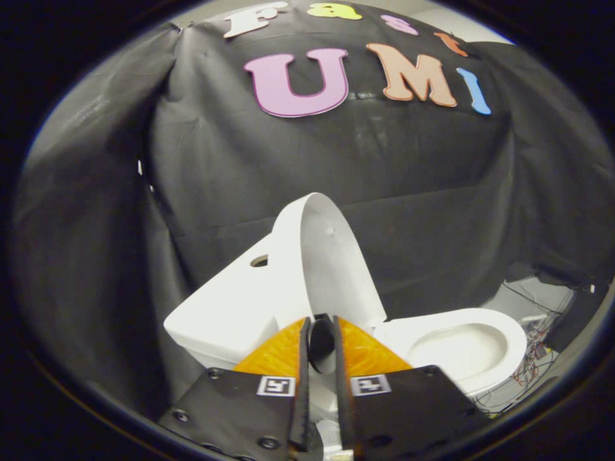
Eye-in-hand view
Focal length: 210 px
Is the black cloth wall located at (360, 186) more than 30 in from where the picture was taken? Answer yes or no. No.
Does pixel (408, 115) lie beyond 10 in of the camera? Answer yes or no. Yes.
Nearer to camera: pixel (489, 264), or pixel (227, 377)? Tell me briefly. Checking pixel (489, 264) against pixel (227, 377), the one with less depth is pixel (227, 377).
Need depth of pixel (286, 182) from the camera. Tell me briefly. The depth of pixel (286, 182) is 22.3 in.
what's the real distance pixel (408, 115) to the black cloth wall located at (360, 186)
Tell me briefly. Pixel (408, 115) and the black cloth wall located at (360, 186) are 13.2 in apart.
